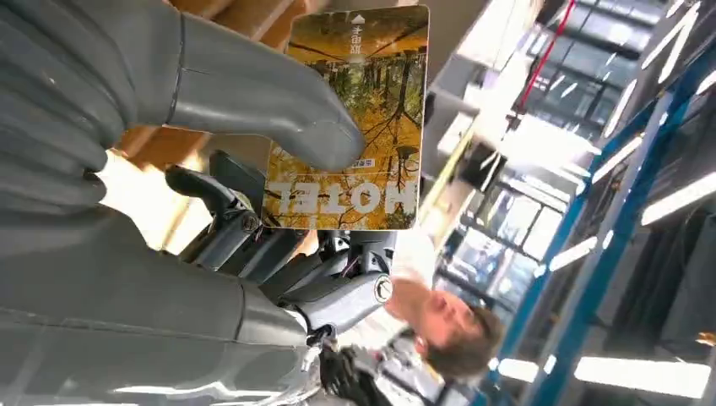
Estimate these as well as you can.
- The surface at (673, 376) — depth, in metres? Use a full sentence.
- The surface at (673, 376) lies at roughly 2.173 metres from the camera.
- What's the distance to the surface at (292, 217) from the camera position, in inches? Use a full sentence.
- The distance between the lens and the surface at (292, 217) is 5.1 inches.
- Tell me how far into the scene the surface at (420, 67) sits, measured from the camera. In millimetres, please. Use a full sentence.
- Seen from the camera, the surface at (420, 67) lies at a depth of 124 millimetres.
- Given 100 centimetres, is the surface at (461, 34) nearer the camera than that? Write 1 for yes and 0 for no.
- 1
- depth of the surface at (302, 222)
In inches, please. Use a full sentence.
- In camera coordinates, the surface at (302, 222) has a depth of 5.1 inches.
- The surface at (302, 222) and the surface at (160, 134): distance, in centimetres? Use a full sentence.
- The 3D distance between the surface at (302, 222) and the surface at (160, 134) comes to 21.5 centimetres.
